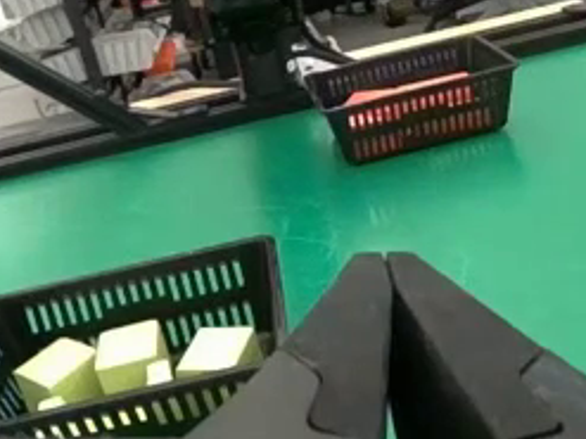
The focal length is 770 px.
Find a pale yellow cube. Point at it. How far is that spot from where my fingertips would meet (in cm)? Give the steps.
Where the fingertips would meet: at (385, 284), depth ~ 10.9 cm
Pale yellow cube: at (217, 345), depth ~ 34.8 cm
Forward = object depth - fingertip depth = 34.8 - 10.9 = 23.9 cm
Right of the fingertips ~ -5.3 cm
Down from the fingertips ~ 6.8 cm
Distance = sqrt(forward**2 + right**2 + down**2) = sqrt(23.9**2 + (-5.3)**2 + 6.8**2) = 25.4 cm
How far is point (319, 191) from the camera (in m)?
0.566
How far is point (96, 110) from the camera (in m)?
0.728
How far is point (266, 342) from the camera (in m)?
0.374
